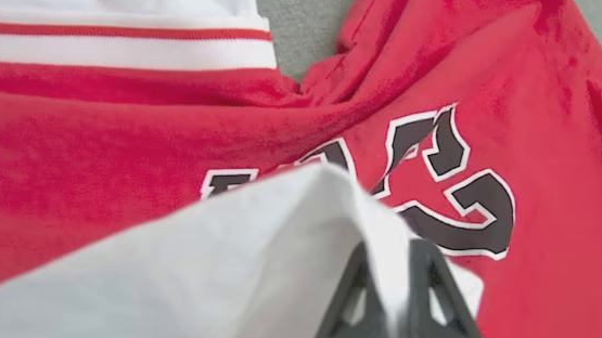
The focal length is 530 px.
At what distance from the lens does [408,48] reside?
0.25 m

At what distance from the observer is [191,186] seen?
0.676ft

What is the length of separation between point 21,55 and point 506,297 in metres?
0.21

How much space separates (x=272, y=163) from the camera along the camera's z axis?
219mm

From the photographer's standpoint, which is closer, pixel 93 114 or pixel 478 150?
pixel 93 114

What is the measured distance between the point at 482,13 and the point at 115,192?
215mm

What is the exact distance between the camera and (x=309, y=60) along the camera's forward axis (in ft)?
0.87

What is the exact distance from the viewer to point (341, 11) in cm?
29.2

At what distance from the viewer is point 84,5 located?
204 millimetres

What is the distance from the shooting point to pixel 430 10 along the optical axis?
10.60 inches

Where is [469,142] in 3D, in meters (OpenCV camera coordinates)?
(0.084, -0.013, 0.264)

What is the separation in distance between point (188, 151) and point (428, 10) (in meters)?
0.14

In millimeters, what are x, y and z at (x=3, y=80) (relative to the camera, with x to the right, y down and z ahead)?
(-94, -28, 194)

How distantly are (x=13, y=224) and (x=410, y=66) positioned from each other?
169 millimetres

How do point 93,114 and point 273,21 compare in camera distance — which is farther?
point 273,21

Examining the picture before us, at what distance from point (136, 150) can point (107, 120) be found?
0.51 inches

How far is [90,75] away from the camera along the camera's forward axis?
0.666 ft

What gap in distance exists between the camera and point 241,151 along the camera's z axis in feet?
0.70

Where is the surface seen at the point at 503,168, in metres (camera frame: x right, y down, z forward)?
(0.105, 0.000, 0.268)

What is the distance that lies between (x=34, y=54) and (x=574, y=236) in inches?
10.21
